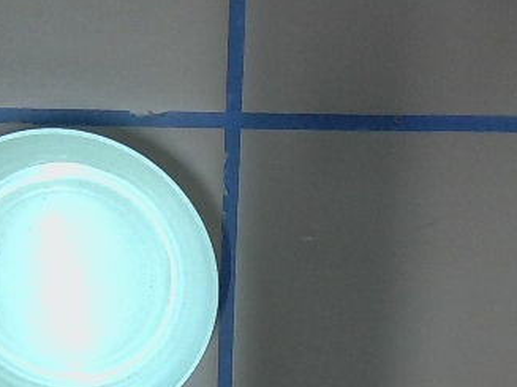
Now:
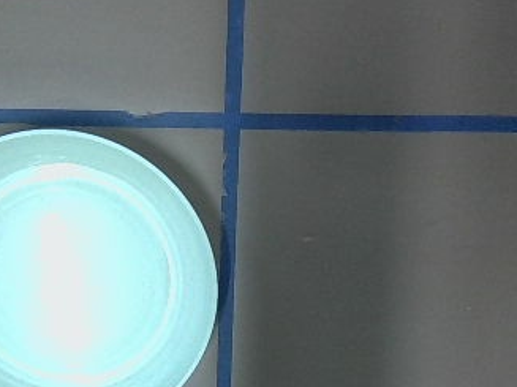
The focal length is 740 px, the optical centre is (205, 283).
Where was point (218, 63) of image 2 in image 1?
[220, 63]
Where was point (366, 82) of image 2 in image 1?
[366, 82]
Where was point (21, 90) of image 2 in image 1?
[23, 90]
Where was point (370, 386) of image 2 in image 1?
[370, 384]
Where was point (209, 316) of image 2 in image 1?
[210, 315]
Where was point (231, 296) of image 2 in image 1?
[232, 294]
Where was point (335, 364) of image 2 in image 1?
[336, 362]
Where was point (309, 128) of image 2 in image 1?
[309, 128]
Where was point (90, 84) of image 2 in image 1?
[92, 84]
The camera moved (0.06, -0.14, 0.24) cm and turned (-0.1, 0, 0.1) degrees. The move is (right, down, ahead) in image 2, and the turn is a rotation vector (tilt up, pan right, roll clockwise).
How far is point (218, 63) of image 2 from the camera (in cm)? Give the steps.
Same point in image 1: (220, 63)
Lens distortion: small
Without the rotation = (220, 63) rotated by (0.1, 0, -0.1) degrees = (220, 62)
Shift in x = 220 − 218 = 2 px, too small to triangulate
Depth by eye ≈ 44.1 cm
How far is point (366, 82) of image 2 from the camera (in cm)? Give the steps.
Same point in image 1: (366, 82)
Lens distortion: small
Without the rotation = (366, 82) rotated by (0.1, 0, -0.1) degrees = (366, 80)
Shift in y = 80 − 82 = -2 px, too small to triangulate
Depth by eye ≈ 44.3 cm
